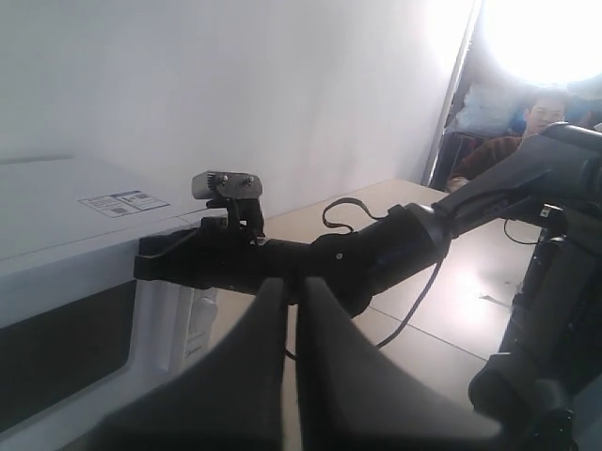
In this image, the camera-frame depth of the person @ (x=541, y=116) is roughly 8.9 feet.
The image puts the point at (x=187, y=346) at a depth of 2.1 feet.
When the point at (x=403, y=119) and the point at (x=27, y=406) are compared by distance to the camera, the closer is the point at (x=27, y=406).
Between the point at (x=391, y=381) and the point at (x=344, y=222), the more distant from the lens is the point at (x=344, y=222).
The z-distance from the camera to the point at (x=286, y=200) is 4.6 feet.
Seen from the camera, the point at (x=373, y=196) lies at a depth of 6.1 feet.
